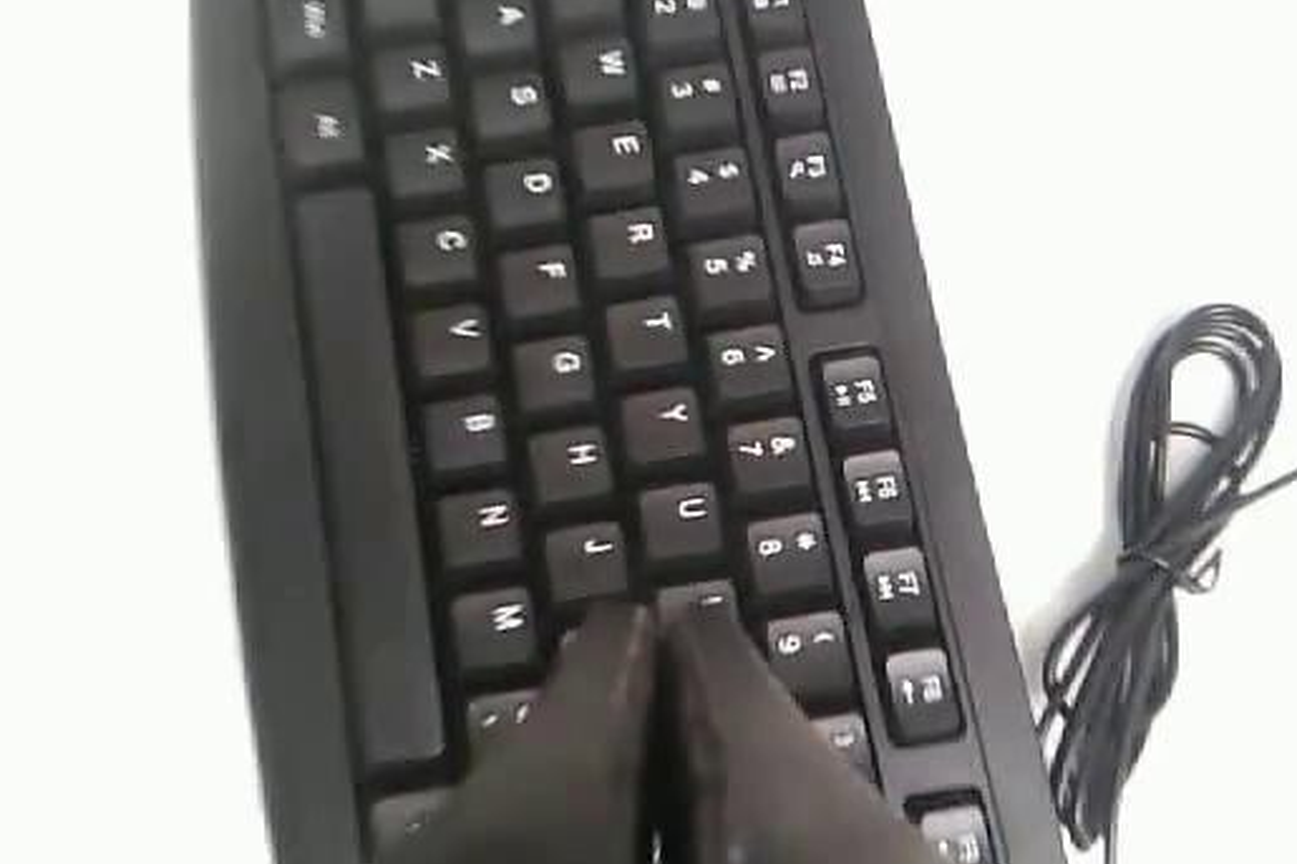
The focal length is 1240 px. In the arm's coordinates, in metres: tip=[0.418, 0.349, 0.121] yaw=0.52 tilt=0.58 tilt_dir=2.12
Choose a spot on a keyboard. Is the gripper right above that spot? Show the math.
Keyboard: pixel (577, 333)
Going straight down, the gripper lands at: (650, 722)
Offset right in the image ≈ -0.016 m
Offset up in the image ≈ 0.076 m
Image right, in the arm's axes = (cos(yaw), sin(yaw)) = (cos(0.52), sin(0.52)) = (0.868, 0.497)
Image up, in the arm's axes = (-sin(yaw), cos(yaw)) = (-0.497, 0.868)
Move = offset right × image right + offset up × image up = -0.016 × (0.868, 0.497) + 0.076 × (-0.497, 0.868) = (-0.052, 0.058) m
Goal = tip + move = (0.418, 0.349) + (-0.052, 0.058) = (0.366, 0.407) m
Length of the move = √((-0.052)² + 0.058²) = 0.078 m
Lined up (within 0.02 m)? 0.078 ≥ 0.02, so no
